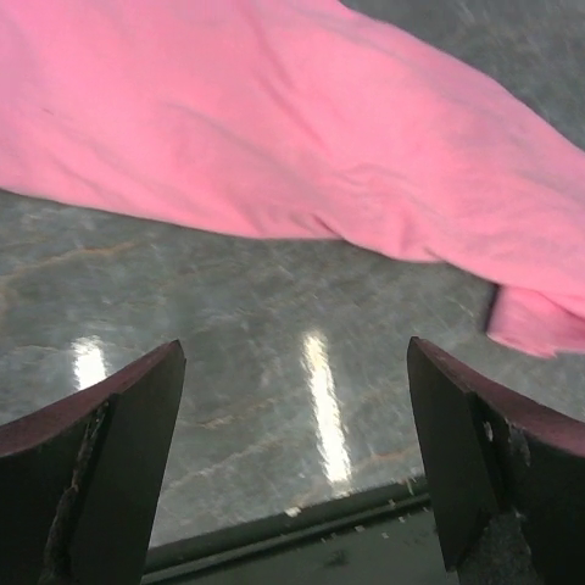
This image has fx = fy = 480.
does the tool need to go right to center on the pink t-shirt @ <268, 134>
Answer yes or no.
No
what's the forward distance to the pink t-shirt @ <268, 134> from the fingertips along the gripper's axis
Roughly 19.7 cm.
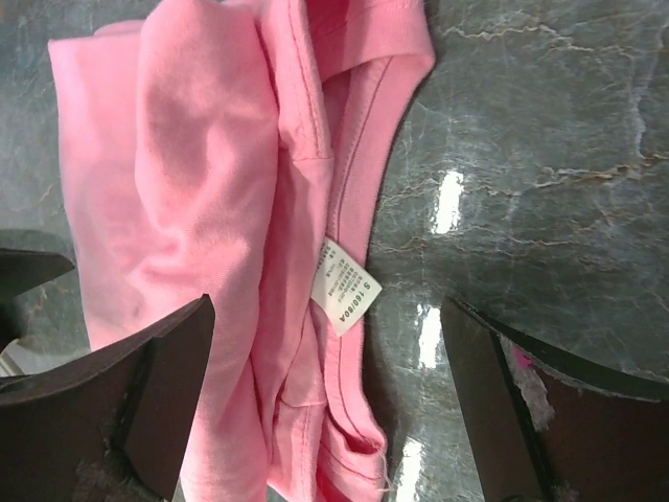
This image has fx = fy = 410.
what's the forward distance to the neck label from the fingertips along the gripper's axis
Roughly 2.1 cm.
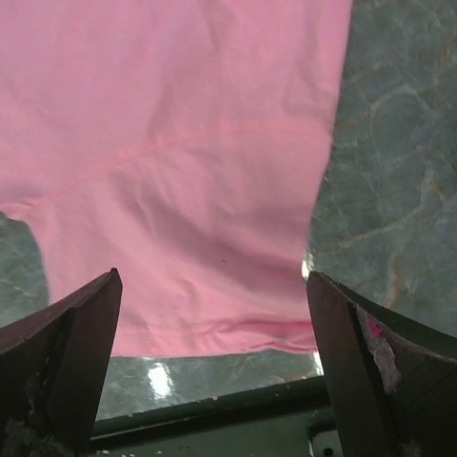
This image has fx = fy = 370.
what's the forward distance to the sleeve hem @ <221, 333> from the fingertips along the gripper's axis
Roughly 2.9 cm.
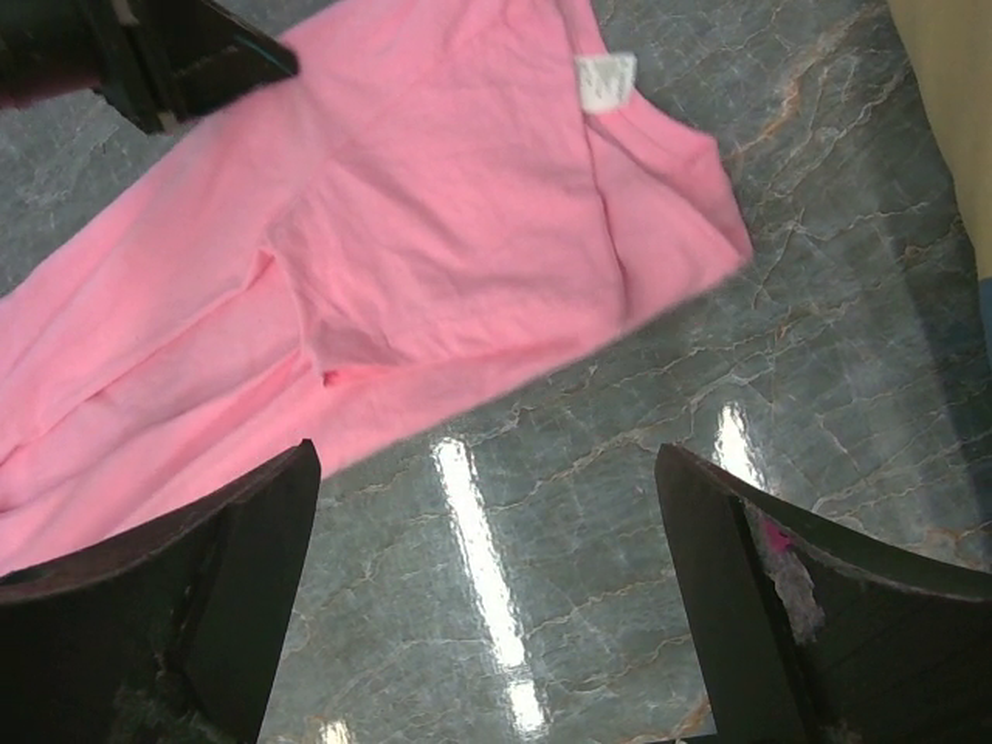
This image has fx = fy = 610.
what's the forward distance to the pink shirt @ <433, 231> from the fingertips along the gripper's axis
Roughly 19.9 cm.
